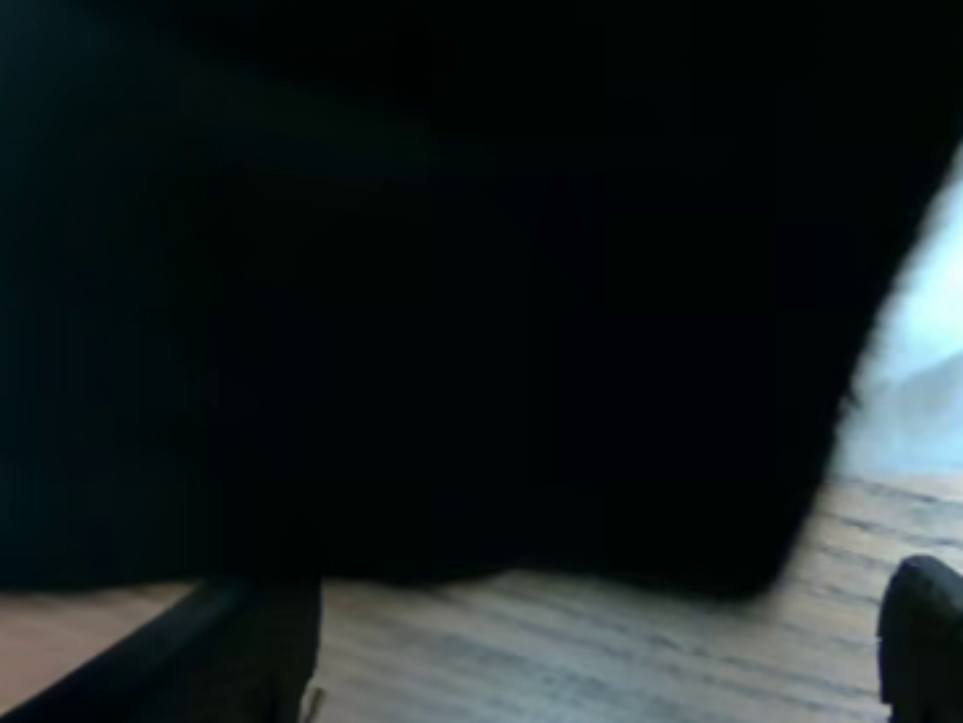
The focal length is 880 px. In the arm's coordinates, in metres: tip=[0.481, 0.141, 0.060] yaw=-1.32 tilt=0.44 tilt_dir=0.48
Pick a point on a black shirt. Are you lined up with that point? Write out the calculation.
Black shirt: at (338, 171)
Where the gripper would land: (639, 456)
Offset right in the picture ≈ -0.056 m
Offset up in the picture ≈ 0.052 m
Picture right, in the arm's axes = (cos(yaw), sin(yaw)) = (cos(-1.32), sin(-1.32)) = (0.248, -0.969)
Picture up, in the arm's axes = (-sin(yaw), cos(yaw)) = (0.969, 0.248)
Move = offset right * picture right + offset up * picture up = -0.056 * (0.248, -0.969) + 0.052 * (0.969, 0.248) = (0.036, 0.067) m
Target = tip + move = (0.481, 0.141) + (0.036, 0.067) = (0.517, 0.208) m
Length of the move = sqrt(0.036^2 + 0.067^2) = 0.076 m
Lined up (within 0.02 m)? 0.076 >= 0.02, so no
